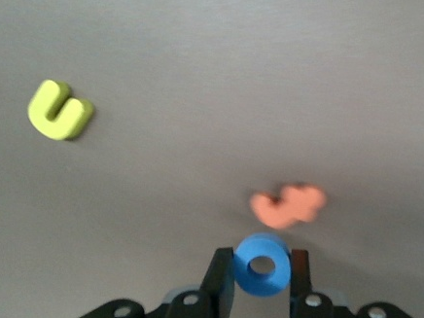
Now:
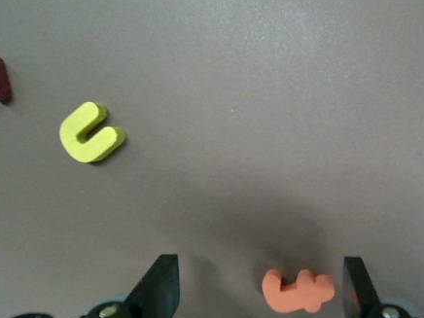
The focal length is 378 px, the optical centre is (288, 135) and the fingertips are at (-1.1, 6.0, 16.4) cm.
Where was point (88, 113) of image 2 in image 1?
[50, 91]
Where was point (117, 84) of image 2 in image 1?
[70, 58]
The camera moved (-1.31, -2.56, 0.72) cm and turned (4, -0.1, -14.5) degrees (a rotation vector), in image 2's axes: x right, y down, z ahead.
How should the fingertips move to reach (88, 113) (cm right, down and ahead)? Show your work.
Same point in image 1: (50, 91)
Lens distortion: small
With the camera's turn undone = (50, 91) rotated by (-4, 0.1, 14.5) degrees = (69, 60)
Shift in y = 60 - 113 = -53 px
Pixels from centre = 60 - 135 = -75 px
Depth = (focal length * move down - pixels from centre * move ahead) / shift = (378 * (-2.56) - (-75) * 0.72) / (-53) = (-967.68 - (-54)) / (-53) = -913.68 / (-53) = 17.2 cm
Right of the camera = (x - centre x) * depth / focal length = (88 - 288) * 17.2 / 378 = -9.1 cm
Down from the camera = (y - centre y) * depth / focal length = (113 - 135) * 17.2 / 378 = -1.0 cm
Offset = (right, down, depth) - fingertips = (-9.1, -1.0, 17.2) - (-1.1, 6.0, 16.4) = (-8.0, -7.0, 0.8) cm
Would closing now pinch that exact spot? no
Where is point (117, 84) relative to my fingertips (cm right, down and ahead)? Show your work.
Same point in image 1: (70, 58)
Lens distortion: small
With the camera's turn undone = (70, 58) rotated by (-4, 0.1, 14.5) degrees = (97, 34)
Shift in y = 34 - 84 = -50 px
Pixels from centre = 34 - 135 = -101 px
Depth = (focal length * move down - pixels from centre * move ahead) / shift = (378 * (-2.56) - (-101) * 0.72) / (-50) = (-967.68 - (-72.72)) / (-50) = -894.96 / (-50) = 17.9 cm
Right of the camera = (x - centre x) * depth / focal length = (117 - 288) * 17.9 / 378 = -8.1 cm
Down from the camera = (y - centre y) * depth / focal length = (84 - 135) * 17.9 / 378 = -2.4 cm
Offset = (right, down, depth) - fingertips = (-8.1, -2.4, 17.9) - (-1.1, 6.0, 16.4) = (-7.0, -8.4, 1.5) cm
Would closing now pinch that exact spot? no
